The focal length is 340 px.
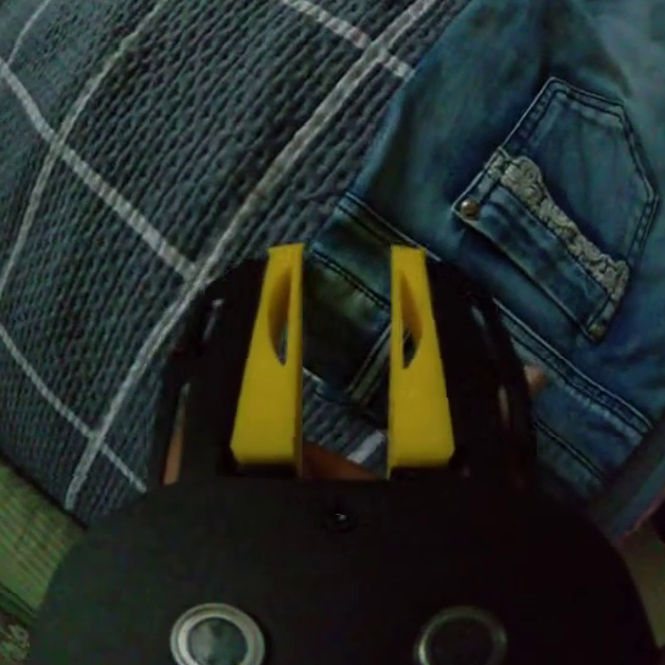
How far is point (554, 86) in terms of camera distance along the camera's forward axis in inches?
7.72

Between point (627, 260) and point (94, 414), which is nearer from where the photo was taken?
point (627, 260)

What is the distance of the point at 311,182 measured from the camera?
25.4 centimetres

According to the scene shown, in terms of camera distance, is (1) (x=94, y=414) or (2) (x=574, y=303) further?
(1) (x=94, y=414)

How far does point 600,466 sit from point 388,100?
0.386 metres

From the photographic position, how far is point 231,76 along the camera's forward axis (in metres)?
0.231

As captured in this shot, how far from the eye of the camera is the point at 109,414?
12.87 inches

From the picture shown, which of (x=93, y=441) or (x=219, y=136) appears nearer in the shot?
(x=219, y=136)

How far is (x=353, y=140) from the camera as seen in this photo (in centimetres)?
24.3

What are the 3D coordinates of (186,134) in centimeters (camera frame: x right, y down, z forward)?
(-13.0, -16.4, 24.9)

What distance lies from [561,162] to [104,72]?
1.437ft

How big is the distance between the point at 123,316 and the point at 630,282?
1.520 feet

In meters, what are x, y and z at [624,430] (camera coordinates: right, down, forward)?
(0.265, 0.107, 0.250)

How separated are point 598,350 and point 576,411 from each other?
55 mm

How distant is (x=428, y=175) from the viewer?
224 millimetres

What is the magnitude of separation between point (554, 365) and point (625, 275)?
10.4 centimetres

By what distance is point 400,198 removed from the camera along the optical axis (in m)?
0.229

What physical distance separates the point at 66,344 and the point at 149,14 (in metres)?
0.356

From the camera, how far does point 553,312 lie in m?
0.241

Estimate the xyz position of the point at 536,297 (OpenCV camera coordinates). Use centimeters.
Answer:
(15.8, -2.1, 24.1)

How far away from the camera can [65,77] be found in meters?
0.236
